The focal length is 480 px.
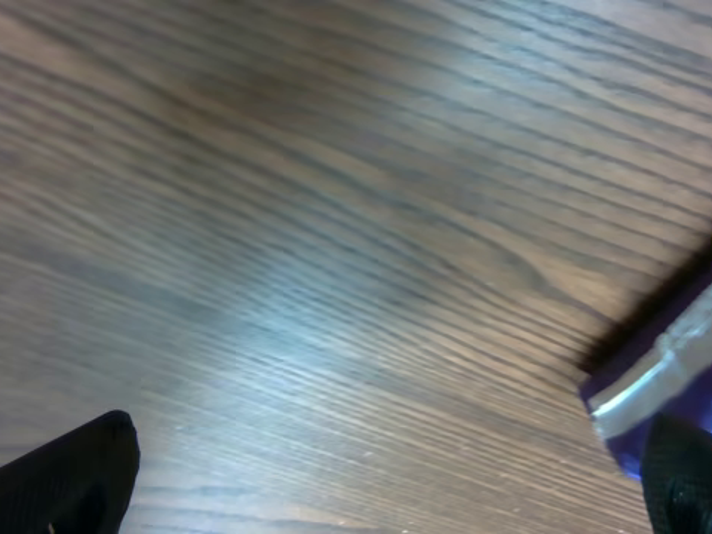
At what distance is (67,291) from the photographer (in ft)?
0.592

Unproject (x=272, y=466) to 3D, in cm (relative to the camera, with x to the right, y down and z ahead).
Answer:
(-3.8, 9.1, 22.1)

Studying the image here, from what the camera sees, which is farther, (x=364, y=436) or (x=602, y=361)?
(x=364, y=436)

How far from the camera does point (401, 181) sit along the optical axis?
0.520 feet

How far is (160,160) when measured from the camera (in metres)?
0.158

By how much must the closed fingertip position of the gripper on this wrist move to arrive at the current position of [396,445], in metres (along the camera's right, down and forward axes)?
(0.014, 0.046, 0.119)

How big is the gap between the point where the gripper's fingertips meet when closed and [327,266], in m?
0.087

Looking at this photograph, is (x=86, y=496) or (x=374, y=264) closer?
(x=86, y=496)

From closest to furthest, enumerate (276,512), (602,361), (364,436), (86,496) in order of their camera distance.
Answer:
(86,496) < (602,361) < (364,436) < (276,512)

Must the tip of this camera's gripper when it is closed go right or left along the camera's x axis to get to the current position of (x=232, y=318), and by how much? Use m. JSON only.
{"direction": "left", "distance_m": 0.050}

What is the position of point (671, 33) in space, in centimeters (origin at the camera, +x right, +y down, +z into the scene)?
(9.3, -6.9, 13.6)

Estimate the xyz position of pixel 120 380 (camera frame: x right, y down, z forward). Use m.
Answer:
(-0.095, 0.046, 0.199)

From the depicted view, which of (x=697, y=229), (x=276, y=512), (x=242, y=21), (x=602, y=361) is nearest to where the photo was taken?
(x=242, y=21)

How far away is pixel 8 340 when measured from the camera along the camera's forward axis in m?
0.191

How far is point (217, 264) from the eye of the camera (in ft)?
0.571

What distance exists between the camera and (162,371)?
197 mm

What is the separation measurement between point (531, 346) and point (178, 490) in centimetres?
17.4

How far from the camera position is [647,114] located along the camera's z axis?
14.6 centimetres

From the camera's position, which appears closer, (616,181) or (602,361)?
(616,181)

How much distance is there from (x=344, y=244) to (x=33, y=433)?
0.539 ft

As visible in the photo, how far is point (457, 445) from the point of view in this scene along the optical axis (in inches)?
8.39

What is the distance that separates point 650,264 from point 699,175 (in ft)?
0.113

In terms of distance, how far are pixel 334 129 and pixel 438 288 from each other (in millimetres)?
68

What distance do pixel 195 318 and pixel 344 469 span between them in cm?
9.9

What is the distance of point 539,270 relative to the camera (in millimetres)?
172

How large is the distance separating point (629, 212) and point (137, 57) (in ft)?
0.542

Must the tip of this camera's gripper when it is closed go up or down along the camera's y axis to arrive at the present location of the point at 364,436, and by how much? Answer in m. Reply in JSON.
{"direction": "down", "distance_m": 0.041}
